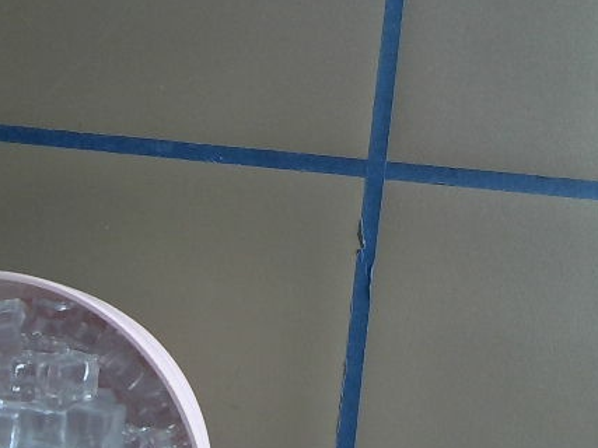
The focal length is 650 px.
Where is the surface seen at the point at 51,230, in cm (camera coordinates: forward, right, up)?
(37.8, -14.4, -0.4)

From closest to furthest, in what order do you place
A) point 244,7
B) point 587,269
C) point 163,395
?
point 163,395, point 587,269, point 244,7

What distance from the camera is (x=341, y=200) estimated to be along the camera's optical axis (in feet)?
1.18

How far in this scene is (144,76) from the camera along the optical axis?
1.228 feet

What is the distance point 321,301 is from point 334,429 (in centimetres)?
7.0

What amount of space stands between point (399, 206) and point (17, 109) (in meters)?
0.23

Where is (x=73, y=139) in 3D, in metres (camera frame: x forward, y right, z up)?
(0.378, -0.132, 0.050)

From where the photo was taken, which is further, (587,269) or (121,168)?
(121,168)

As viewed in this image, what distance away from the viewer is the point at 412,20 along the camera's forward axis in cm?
35.8

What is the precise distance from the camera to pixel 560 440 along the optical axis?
34.5 centimetres

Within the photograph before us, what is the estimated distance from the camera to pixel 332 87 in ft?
1.19

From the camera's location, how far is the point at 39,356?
323 millimetres

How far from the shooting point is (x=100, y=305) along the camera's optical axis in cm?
28.7

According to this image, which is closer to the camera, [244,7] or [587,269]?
[587,269]

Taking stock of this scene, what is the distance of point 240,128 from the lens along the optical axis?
1.206 feet

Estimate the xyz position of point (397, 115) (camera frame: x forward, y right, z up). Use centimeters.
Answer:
(35.8, 5.4, 6.0)

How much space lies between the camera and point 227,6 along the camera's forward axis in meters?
0.37

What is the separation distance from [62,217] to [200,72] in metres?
0.12

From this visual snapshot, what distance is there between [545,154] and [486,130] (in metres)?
0.03

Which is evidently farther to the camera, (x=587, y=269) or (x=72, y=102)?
(x=72, y=102)

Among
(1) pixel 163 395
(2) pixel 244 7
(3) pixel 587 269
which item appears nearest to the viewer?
(1) pixel 163 395

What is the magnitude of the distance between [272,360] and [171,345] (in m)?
0.06

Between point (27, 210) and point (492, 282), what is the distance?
0.27m
